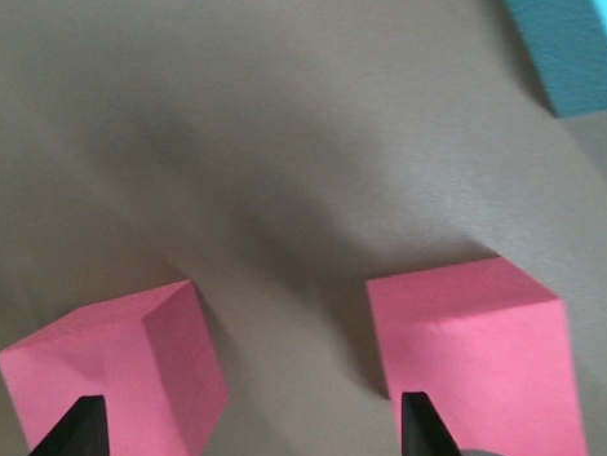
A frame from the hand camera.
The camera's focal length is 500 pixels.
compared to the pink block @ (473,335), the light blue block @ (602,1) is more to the right in this shot.
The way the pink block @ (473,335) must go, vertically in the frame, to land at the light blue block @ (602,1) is up.
